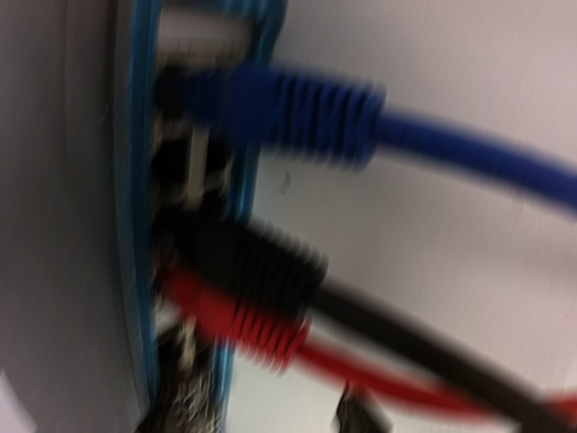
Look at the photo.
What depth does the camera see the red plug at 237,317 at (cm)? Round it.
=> 7 cm
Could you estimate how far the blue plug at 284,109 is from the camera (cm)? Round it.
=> 5 cm
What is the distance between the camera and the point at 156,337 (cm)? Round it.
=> 8 cm
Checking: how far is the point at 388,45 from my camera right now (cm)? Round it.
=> 7 cm
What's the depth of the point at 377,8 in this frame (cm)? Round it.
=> 7 cm
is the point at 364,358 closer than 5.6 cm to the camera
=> No
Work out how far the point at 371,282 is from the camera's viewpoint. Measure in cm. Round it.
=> 9 cm
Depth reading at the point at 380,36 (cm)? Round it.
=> 7 cm
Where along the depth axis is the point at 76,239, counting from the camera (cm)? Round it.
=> 7 cm
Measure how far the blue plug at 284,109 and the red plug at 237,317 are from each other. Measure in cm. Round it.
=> 4 cm
